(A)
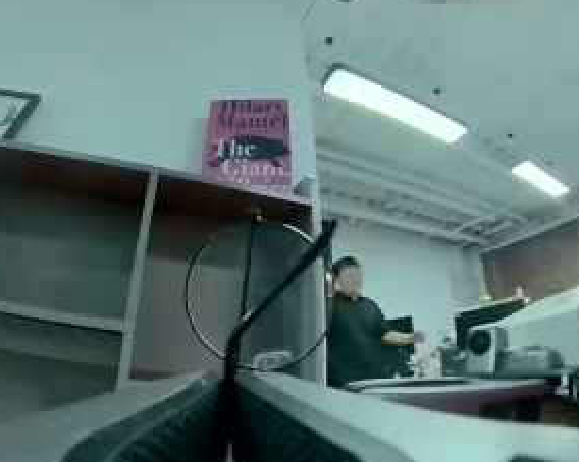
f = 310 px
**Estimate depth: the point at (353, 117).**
About 2.620 m.

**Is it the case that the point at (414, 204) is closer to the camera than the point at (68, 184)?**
No.

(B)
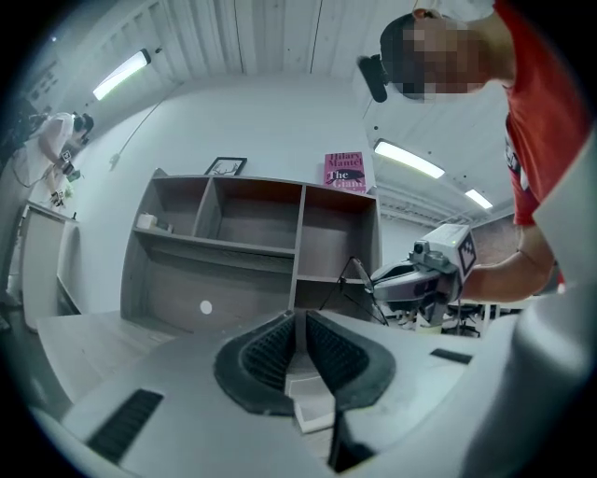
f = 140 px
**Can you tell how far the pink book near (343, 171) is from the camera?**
About 0.514 m.

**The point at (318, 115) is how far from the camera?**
About 0.720 m.

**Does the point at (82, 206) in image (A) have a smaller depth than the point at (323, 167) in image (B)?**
Yes.

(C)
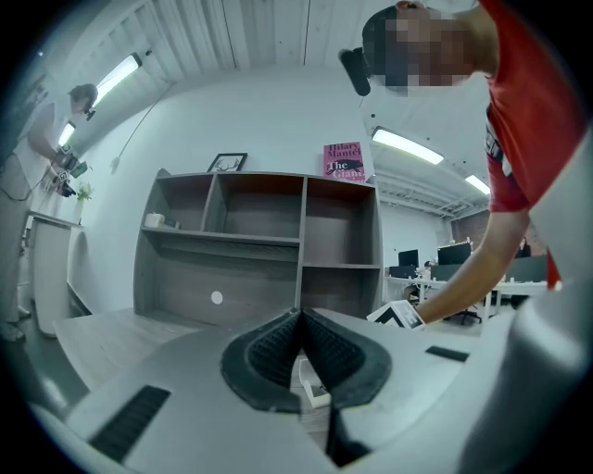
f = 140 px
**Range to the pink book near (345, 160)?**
About 0.511 m.

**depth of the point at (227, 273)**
About 0.486 m.

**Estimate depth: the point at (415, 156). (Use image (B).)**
About 1.299 m.

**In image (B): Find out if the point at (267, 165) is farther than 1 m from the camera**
No.

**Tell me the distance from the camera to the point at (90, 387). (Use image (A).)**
About 0.360 m.

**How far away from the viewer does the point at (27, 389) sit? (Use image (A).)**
About 0.315 m.

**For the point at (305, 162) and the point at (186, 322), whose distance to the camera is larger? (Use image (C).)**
The point at (305, 162).

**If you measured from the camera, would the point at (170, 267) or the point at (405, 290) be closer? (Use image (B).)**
The point at (405, 290).

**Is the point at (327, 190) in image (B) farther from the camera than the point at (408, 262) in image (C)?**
No.

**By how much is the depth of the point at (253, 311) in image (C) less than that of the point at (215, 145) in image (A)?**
0.072 m.

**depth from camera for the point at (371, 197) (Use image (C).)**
About 0.461 m.

